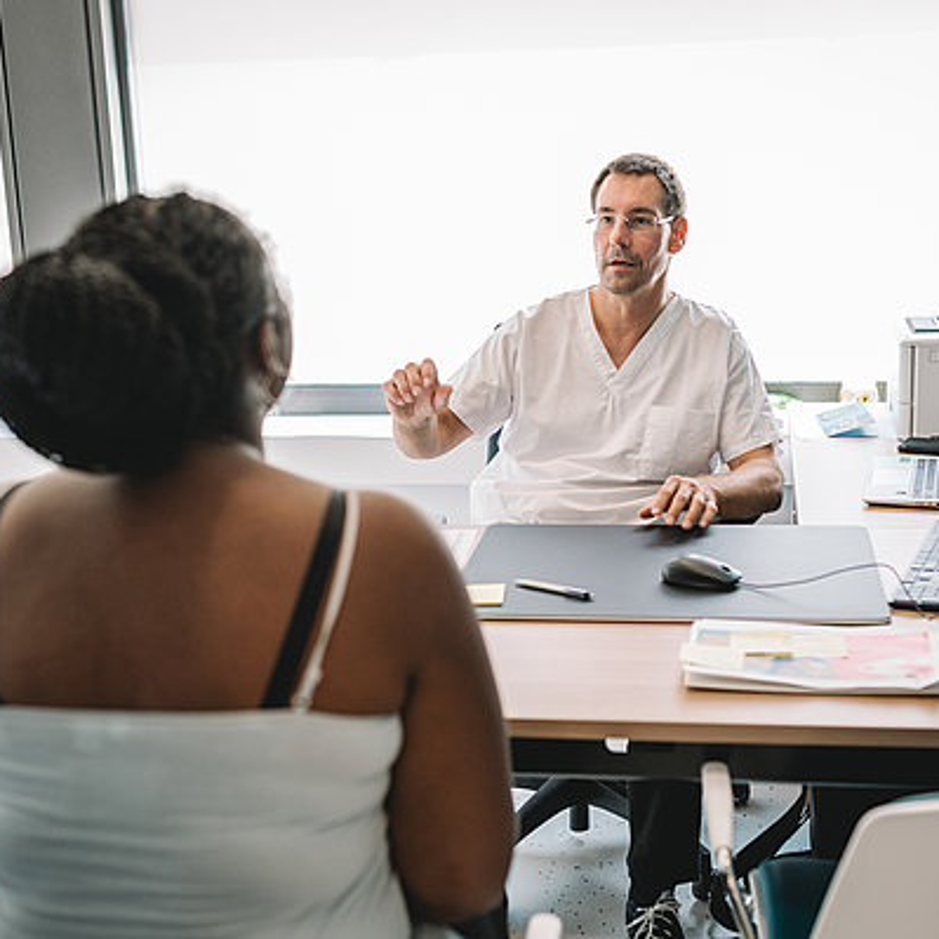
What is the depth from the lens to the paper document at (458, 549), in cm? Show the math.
Edge pixels: (460, 525), (460, 568)
Actual size parallel to the image plane: about 7.2 cm
Size in the image = 568 - 525 = 43 px
Focal length: about 1270 px
Depth = focal length * actual size / size in the image = 1270 * 7.2 / 43 = 212.7 cm
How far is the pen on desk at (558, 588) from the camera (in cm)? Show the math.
Edge pixels: (514, 581), (593, 597)
Actual size parallel to the image plane: about 11.7 cm
Size in the image = sqrt((593 - 514)^2 + (597 - 581)^2) = 81 px
Depth = focal length * actual size / size in the image = 1270 * 11.7 / 81 = 183.4 cm
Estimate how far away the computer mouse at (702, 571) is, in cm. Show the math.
Edge pixels: (662, 569), (742, 578)
Actual size parallel to the image plane: about 11.7 cm
Size in the image = sqrt((742 - 662)^2 + (578 - 569)^2) = 81 px
Depth = focal length * actual size / size in the image = 1270 * 11.7 / 81 = 183.4 cm
